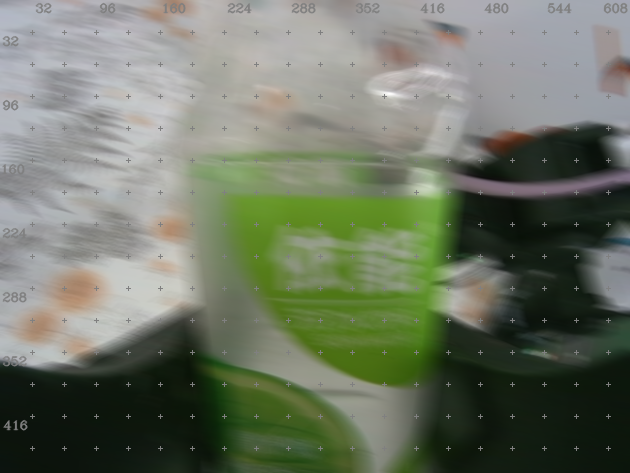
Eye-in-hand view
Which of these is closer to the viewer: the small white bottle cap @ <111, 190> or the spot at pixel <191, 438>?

spot at pixel <191, 438>

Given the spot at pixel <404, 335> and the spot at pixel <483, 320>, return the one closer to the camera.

spot at pixel <404, 335>

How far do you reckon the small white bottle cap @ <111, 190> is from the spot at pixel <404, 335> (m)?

0.398

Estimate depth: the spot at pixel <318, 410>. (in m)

0.077

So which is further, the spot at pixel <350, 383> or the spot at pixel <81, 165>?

spot at pixel <81, 165>

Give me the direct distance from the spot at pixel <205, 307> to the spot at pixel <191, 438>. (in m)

0.030

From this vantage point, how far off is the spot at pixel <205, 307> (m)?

0.080

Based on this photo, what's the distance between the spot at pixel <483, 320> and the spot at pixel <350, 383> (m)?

0.526

